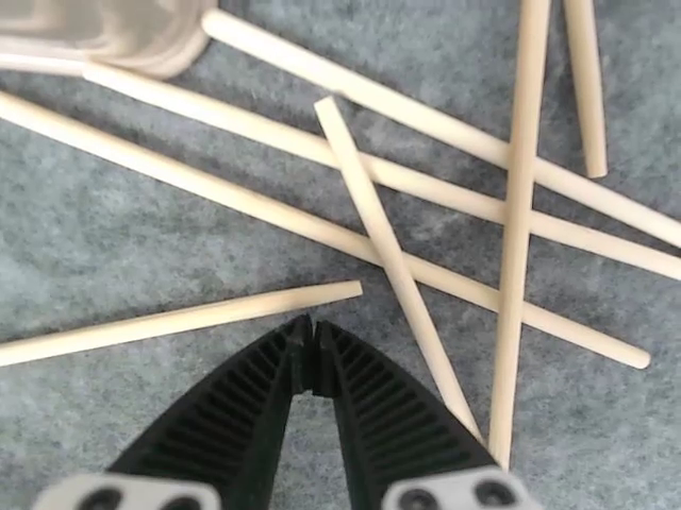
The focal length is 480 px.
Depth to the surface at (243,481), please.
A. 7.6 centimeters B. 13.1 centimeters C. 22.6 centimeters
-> A.
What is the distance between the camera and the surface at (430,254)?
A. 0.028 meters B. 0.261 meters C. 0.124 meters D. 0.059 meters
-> C.
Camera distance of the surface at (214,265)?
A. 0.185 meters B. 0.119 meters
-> B.
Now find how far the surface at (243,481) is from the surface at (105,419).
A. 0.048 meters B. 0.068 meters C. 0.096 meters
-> B.
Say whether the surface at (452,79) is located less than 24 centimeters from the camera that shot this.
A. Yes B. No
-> A.
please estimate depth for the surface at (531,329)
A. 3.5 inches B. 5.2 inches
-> B.
